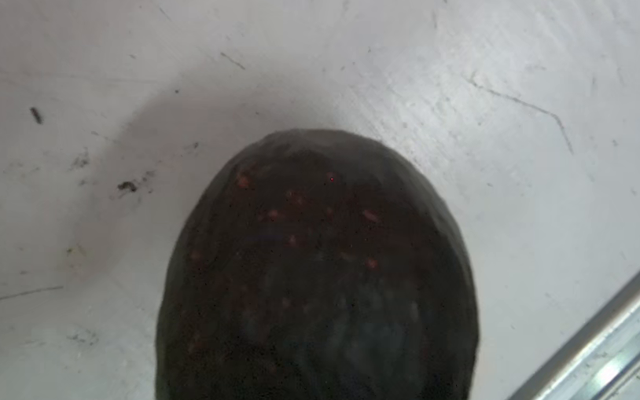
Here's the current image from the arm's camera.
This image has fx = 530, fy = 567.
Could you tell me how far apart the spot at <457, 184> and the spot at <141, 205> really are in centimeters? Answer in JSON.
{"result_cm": 8.0}

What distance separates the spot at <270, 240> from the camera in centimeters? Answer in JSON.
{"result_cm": 8.4}

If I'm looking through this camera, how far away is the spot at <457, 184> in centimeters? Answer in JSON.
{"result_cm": 14.0}

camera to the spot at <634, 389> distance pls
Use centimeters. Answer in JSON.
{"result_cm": 17.1}

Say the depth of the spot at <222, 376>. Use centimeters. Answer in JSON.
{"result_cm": 8.4}

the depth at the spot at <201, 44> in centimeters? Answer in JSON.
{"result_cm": 11.9}

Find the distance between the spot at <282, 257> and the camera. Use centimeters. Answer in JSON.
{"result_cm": 8.3}

